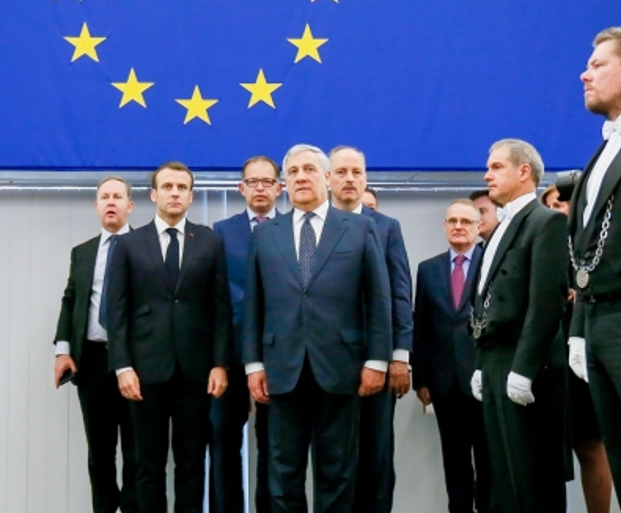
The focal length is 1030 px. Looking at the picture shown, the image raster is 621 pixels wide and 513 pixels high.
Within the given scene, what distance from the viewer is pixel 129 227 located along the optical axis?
5.29 metres

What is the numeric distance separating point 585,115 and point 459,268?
1074mm

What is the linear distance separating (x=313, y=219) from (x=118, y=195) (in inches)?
49.5

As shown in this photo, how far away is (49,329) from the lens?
5.37 m

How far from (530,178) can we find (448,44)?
1.77 m

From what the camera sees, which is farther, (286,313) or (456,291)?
(456,291)

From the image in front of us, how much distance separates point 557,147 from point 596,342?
256 cm

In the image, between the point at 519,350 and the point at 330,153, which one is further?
the point at 330,153

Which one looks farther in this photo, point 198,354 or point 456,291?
point 456,291

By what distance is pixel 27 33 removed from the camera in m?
5.23

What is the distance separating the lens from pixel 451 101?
539 centimetres

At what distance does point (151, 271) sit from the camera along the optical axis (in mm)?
4274

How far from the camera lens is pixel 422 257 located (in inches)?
219

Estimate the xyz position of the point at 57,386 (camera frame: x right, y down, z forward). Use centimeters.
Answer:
(-126, 64, 507)

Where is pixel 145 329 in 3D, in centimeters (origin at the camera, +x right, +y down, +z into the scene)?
(-68, 30, 422)

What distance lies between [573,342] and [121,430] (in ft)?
8.20

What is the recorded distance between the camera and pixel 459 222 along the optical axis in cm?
516

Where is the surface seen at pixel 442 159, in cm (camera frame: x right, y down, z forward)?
(68, -50, 536)

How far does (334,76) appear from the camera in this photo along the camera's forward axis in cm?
537

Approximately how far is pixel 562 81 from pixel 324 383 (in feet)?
7.76

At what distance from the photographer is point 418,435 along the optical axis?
217 inches

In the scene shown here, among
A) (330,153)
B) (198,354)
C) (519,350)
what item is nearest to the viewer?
(519,350)

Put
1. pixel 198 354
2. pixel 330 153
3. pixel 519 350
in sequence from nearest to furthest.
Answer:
pixel 519 350 < pixel 198 354 < pixel 330 153
